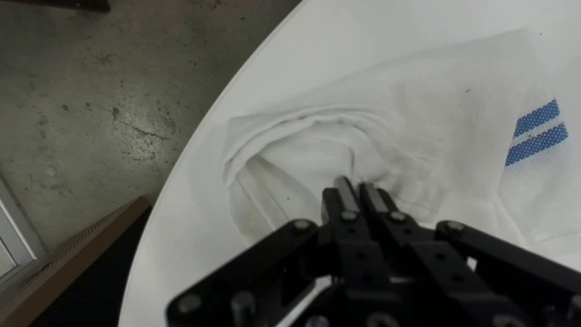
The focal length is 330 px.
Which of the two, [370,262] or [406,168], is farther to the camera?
[406,168]

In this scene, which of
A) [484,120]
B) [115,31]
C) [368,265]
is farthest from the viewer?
[115,31]

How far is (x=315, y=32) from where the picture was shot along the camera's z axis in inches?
7.21

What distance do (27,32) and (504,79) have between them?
122.4 centimetres

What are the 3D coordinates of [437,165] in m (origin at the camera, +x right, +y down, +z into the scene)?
(0.082, 0.001, 0.186)

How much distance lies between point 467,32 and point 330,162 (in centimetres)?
10.0

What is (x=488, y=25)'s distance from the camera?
0.569 feet

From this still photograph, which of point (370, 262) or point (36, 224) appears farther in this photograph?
point (36, 224)

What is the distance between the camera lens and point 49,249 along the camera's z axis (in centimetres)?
117.4

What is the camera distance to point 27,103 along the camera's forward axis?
102.4cm

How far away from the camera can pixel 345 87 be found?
0.186 meters

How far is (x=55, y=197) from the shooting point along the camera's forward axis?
44.00 inches

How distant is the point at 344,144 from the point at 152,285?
0.174 meters

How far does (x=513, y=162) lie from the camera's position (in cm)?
18.1

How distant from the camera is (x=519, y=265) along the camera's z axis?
4.05 inches

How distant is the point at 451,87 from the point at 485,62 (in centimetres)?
2.1

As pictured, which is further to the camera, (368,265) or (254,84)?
(254,84)

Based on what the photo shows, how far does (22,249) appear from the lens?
3.742 ft

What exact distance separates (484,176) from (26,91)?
49.37 inches

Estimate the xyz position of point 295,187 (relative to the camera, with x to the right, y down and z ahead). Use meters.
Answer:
(0.003, 0.014, 0.199)

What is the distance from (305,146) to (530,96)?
12.0cm

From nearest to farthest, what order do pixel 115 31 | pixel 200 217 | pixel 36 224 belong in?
pixel 200 217, pixel 115 31, pixel 36 224

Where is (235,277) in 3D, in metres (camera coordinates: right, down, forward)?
(-0.015, 0.032, 0.094)
